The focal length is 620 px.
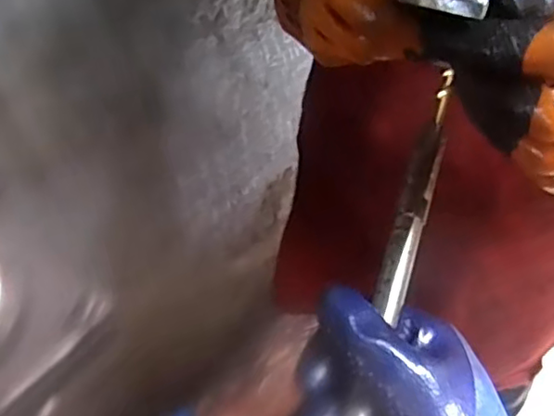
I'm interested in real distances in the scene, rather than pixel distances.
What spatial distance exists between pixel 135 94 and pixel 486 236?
0.467 metres

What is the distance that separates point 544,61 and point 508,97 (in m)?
0.023

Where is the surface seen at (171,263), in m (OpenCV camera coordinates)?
(-0.170, 0.090, 1.071)

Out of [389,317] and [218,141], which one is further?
[218,141]

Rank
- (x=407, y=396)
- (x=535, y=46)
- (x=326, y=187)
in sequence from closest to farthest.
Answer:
1. (x=535, y=46)
2. (x=407, y=396)
3. (x=326, y=187)

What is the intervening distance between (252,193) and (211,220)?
9.1 cm

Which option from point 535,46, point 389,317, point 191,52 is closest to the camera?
point 535,46

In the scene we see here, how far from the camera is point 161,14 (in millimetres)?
737

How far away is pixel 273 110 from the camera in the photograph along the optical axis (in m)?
0.981

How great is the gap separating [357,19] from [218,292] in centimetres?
95.7

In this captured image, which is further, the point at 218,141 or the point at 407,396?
the point at 218,141

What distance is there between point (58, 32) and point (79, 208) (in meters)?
0.258

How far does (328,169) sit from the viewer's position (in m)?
0.584

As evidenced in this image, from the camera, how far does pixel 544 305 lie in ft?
2.120

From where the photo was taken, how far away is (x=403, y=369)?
0.918 ft

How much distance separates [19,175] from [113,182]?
4.96 inches

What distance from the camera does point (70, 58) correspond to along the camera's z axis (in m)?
0.694

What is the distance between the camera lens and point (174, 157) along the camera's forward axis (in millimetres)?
889

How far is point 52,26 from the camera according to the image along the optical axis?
2.141 feet

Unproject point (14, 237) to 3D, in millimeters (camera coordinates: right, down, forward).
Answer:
(-317, 34, 818)

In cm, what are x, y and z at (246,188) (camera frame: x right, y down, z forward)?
(-4.8, -3.5, 106.5)

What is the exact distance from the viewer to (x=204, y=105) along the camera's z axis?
0.865 m

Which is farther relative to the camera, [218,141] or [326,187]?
[218,141]
